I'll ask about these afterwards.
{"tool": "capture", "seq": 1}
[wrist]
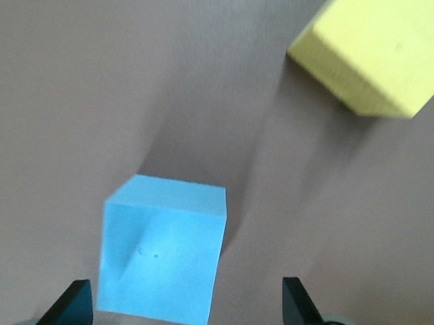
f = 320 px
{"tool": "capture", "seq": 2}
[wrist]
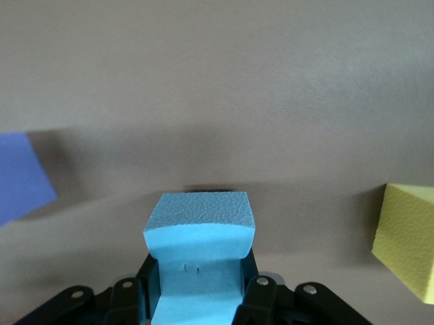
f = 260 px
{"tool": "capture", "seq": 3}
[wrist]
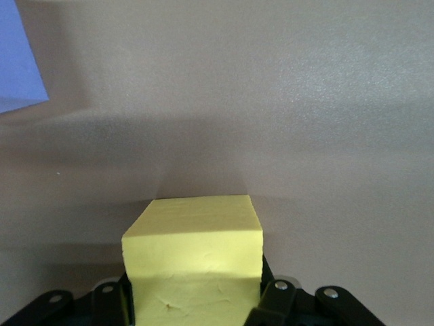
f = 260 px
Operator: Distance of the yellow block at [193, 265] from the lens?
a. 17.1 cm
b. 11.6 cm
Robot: b.
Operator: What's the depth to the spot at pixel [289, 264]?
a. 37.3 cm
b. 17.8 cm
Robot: b.
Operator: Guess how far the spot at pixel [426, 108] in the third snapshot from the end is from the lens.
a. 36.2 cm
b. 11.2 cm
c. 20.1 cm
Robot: c.
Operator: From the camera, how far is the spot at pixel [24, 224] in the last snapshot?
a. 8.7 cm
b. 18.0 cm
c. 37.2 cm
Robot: b.
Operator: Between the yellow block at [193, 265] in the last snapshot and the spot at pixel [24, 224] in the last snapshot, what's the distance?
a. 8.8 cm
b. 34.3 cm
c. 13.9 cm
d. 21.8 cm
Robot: c.
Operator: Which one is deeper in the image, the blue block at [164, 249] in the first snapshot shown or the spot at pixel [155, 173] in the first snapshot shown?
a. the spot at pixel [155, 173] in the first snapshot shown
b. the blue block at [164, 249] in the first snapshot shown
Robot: a.
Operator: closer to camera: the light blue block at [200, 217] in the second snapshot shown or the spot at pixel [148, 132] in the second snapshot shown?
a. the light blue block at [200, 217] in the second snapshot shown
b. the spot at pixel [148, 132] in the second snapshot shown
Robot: a.
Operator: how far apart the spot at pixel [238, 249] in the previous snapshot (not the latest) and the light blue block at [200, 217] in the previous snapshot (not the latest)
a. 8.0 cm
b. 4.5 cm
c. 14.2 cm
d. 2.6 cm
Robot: d.
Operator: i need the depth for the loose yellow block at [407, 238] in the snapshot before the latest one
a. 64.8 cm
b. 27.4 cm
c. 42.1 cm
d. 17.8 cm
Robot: d.
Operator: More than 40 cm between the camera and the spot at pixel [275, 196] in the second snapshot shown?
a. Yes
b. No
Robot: b.
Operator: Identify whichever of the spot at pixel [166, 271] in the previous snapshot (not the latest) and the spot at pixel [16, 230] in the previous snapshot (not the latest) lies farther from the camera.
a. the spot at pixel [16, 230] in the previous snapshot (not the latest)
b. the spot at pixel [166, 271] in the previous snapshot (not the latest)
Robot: a.
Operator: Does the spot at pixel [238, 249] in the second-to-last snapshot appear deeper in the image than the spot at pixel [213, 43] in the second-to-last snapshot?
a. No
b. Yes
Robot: a.
